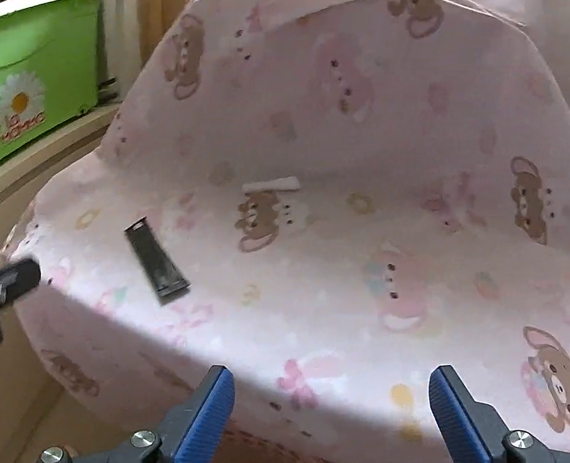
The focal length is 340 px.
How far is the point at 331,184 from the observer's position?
32.6cm

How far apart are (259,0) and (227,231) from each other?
0.22 meters

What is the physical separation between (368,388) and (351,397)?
1.0 cm

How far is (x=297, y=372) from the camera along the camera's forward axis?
0.17m

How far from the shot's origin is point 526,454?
0.05 meters

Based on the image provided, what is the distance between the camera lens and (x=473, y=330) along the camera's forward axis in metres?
0.18

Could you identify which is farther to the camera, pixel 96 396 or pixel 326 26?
pixel 96 396

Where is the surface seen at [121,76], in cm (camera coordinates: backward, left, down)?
(-61.7, 35.3, -33.8)

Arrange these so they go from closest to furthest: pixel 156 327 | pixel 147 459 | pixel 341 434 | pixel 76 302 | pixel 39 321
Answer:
pixel 147 459 → pixel 341 434 → pixel 156 327 → pixel 76 302 → pixel 39 321

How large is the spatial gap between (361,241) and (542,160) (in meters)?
0.20

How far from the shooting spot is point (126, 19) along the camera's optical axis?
1.766ft

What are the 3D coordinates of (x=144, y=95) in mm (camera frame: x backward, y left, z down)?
(-351, 165, -160)

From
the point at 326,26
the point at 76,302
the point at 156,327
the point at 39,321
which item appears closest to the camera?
the point at 156,327

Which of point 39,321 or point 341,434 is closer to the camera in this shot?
point 341,434

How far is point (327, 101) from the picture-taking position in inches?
11.84

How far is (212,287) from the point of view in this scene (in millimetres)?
222

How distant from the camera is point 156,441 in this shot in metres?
0.07

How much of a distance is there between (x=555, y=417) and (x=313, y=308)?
16.4 centimetres

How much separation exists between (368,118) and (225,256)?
173 mm

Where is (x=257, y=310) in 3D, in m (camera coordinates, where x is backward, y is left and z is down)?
(-0.204, 0.017, 0.048)

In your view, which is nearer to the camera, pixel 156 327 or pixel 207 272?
pixel 156 327

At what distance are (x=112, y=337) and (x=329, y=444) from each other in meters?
0.16

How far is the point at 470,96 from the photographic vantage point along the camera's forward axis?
25.2 cm
